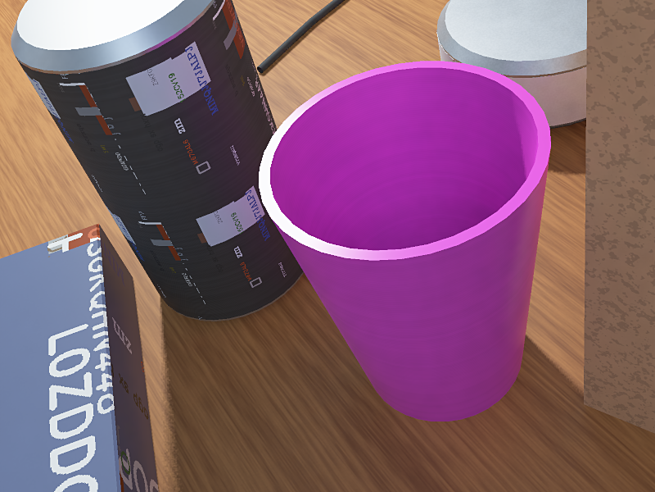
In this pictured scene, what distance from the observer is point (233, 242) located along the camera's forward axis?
0.27 m

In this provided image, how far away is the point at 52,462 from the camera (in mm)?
234

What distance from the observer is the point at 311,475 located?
0.819 ft

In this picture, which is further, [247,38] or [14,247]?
[247,38]

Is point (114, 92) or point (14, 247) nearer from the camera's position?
point (114, 92)

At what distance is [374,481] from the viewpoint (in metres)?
0.24

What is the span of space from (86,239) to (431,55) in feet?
0.62

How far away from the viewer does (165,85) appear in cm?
22.3

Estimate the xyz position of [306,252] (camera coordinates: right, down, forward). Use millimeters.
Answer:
(-5, 1, 191)

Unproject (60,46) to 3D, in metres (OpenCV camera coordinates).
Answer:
(-0.073, -0.055, 0.218)

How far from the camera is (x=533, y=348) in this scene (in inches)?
10.31

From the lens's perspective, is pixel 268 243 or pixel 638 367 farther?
pixel 268 243

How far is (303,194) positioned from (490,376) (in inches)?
3.03

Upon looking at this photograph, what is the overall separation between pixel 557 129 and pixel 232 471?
19.0cm

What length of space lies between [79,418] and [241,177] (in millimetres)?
90

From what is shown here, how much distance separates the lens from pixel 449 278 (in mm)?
187

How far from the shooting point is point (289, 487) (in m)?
0.25
